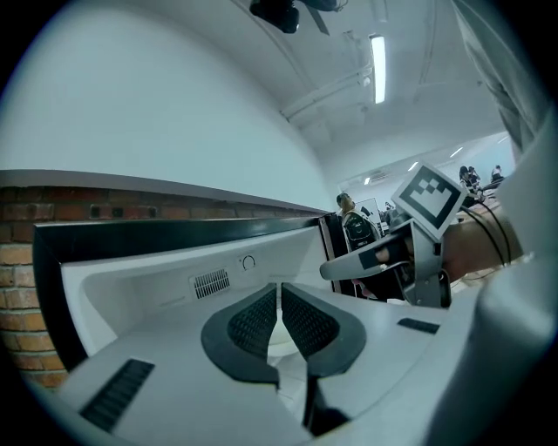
**82 centimeters — is the point at (196, 150) closer than that to the camera?**
Yes

**The point at (397, 253) or the point at (264, 202), which one's closer?**
The point at (397, 253)

**How far away from the viewer does the point at (229, 292) sit?**
29.3 centimeters

**the depth at the point at (200, 179)?**
38.7 centimeters

